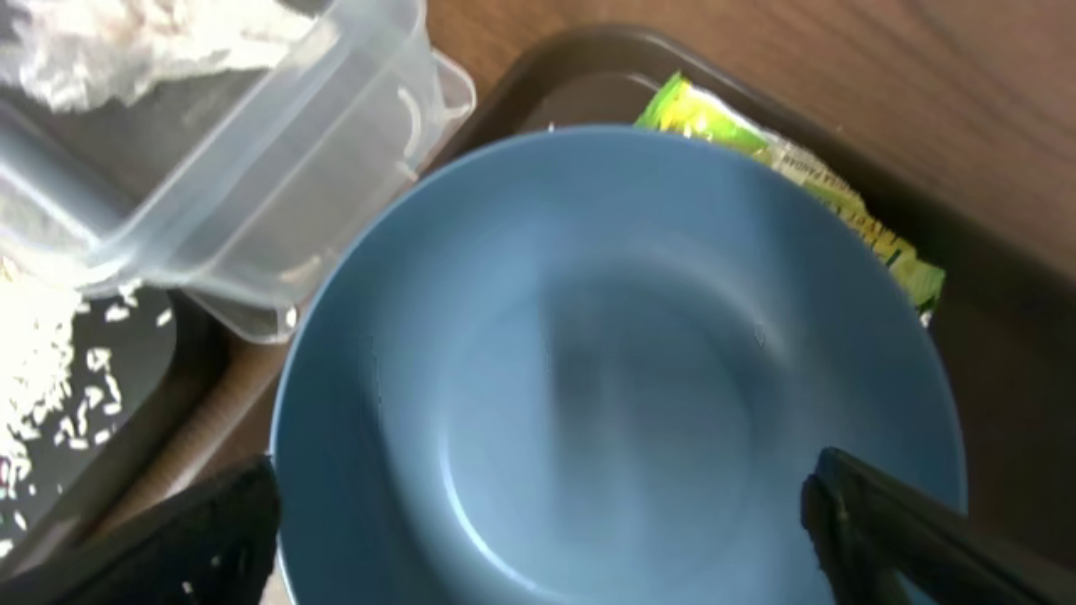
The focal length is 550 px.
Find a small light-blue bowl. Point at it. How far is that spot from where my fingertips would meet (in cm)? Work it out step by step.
Where the fingertips would meet: at (531, 500), depth ~ 9.5 cm
Small light-blue bowl: at (607, 328), depth ~ 21.6 cm
Forward = object depth - fingertip depth = 21.6 - 9.5 = 12.1 cm
Right of the fingertips ~ 3.0 cm
Down from the fingertips ~ -2.4 cm
Distance = sqrt(forward**2 + right**2 + down**2) = sqrt(12.1**2 + 3.0**2 + (-2.4)**2) = 12.7 cm
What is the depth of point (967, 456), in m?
0.204
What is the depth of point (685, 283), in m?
0.214
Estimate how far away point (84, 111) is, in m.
0.220
